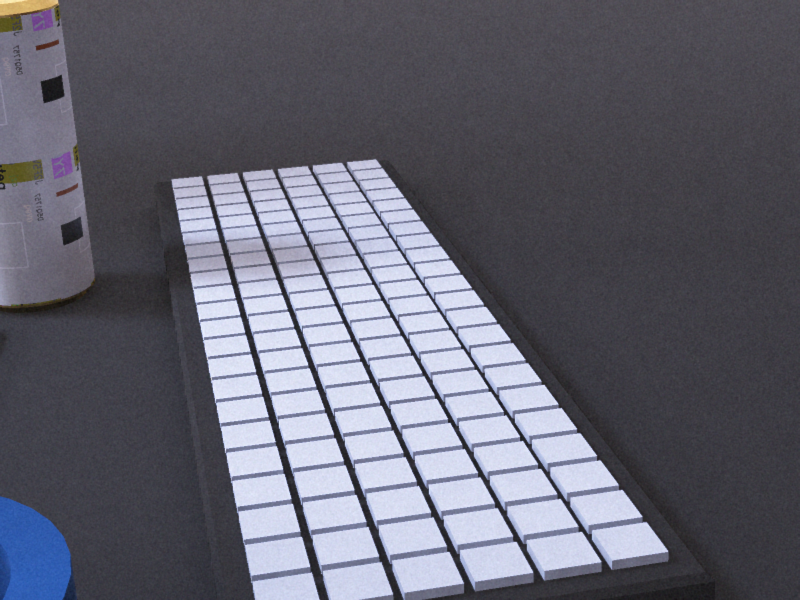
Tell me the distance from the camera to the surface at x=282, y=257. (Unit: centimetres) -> Close to 60.5 cm.
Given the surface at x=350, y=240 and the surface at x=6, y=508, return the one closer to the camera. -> The closer one is the surface at x=6, y=508.
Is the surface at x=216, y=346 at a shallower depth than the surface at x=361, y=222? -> Yes.
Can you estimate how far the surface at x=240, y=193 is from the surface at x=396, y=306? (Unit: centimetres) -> Looks like 18.3 cm.
